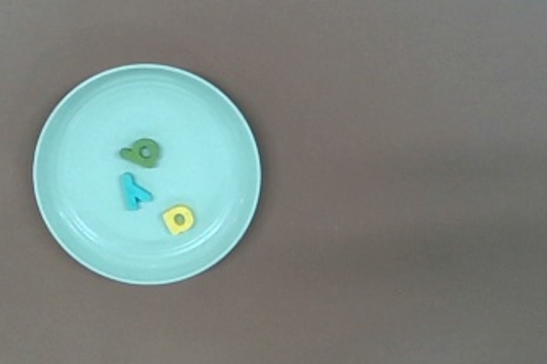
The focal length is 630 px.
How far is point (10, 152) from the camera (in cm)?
57.4
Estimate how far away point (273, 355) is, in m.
0.619
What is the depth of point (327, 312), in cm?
60.7
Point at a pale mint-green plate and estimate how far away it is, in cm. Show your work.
Location: (208, 167)
Edge pixels: (33, 173), (260, 173)
Size in pixels = 260 - 33 = 227 px
Real size: about 20.0 cm
Distance from the camera = focal length * real size / size in pixels = 630 * 20.0 / 227 = 55.5 cm
